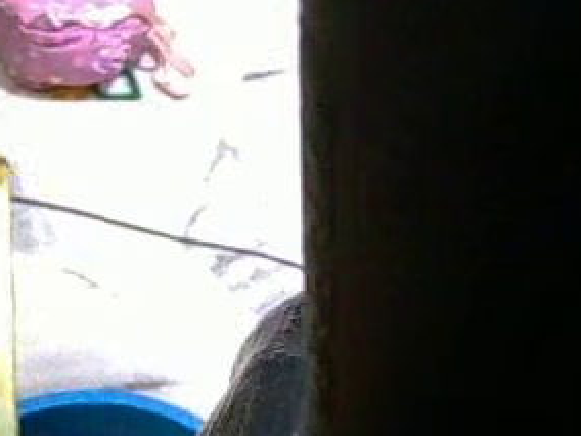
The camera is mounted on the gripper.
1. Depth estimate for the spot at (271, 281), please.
In camera coordinates, the spot at (271, 281) has a depth of 106.6 cm.
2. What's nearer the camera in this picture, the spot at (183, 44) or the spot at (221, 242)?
Between the spot at (183, 44) and the spot at (221, 242), the lens is nearest to the spot at (221, 242).
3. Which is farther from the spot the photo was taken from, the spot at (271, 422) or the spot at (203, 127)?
Of the pair the spot at (271, 422) and the spot at (203, 127), the one farther out is the spot at (203, 127).
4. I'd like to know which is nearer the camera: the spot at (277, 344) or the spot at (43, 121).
Measured from the camera, the closer of the spot at (277, 344) and the spot at (43, 121) is the spot at (277, 344).
